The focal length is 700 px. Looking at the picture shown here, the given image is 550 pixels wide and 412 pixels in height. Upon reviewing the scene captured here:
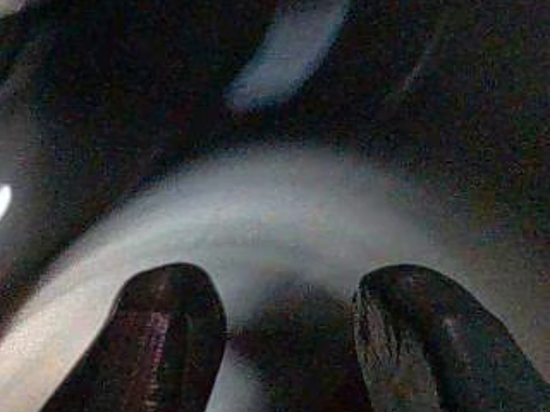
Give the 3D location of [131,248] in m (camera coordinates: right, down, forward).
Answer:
(-0.071, 0.021, 0.342)

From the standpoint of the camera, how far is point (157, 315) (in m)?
0.081

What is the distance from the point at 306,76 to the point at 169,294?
21.5cm

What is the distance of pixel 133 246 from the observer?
341 millimetres

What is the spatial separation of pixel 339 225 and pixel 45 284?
18.0 centimetres

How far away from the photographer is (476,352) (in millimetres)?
74

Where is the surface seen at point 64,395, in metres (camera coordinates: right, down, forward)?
(-0.022, 0.020, 0.070)

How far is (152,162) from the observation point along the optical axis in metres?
0.344

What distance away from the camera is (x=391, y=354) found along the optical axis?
91 millimetres

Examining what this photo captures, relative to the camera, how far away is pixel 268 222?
29.4 centimetres

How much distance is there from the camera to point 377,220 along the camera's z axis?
10.15 inches

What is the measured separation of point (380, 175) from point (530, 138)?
56mm

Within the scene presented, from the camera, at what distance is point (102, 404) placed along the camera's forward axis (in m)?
0.068

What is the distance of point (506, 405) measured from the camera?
68 millimetres

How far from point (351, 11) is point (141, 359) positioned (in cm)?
22.8

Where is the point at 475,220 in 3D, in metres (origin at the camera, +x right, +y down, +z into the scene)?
(0.064, 0.005, 0.229)
